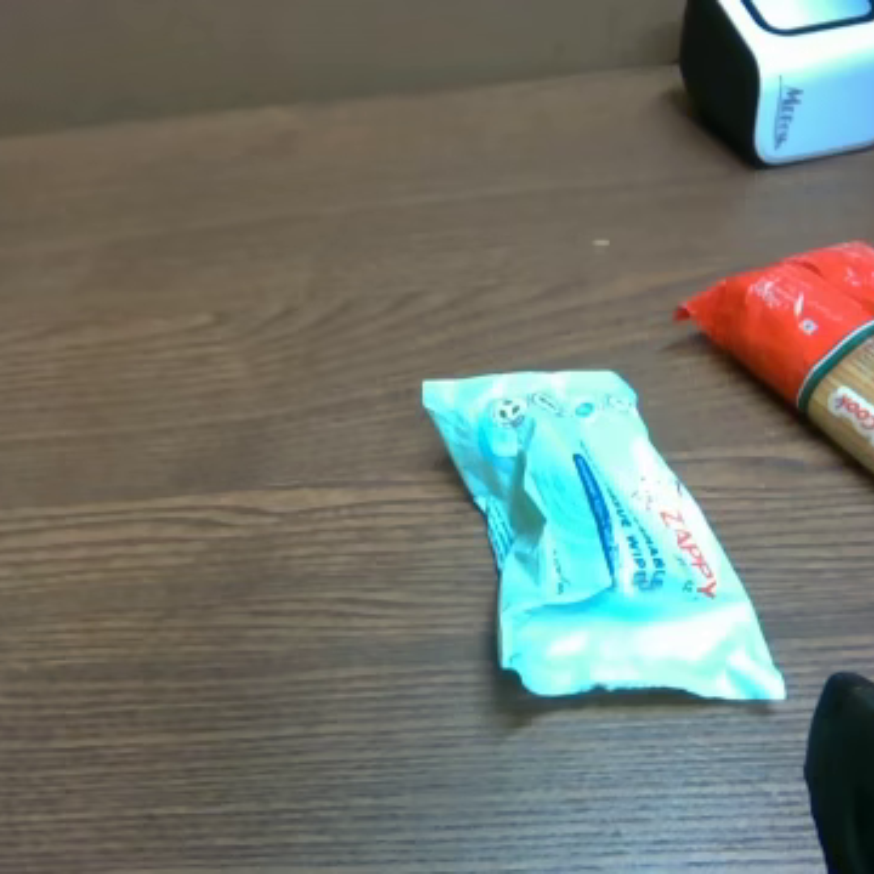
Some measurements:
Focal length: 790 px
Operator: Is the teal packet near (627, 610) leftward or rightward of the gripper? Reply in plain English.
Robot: Should be right.
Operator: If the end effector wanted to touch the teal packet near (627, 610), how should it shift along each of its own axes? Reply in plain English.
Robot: Move 7.4 cm to the right, 7.6 cm down and 11.7 cm forward.
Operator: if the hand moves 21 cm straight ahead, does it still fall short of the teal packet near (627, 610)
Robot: Nope
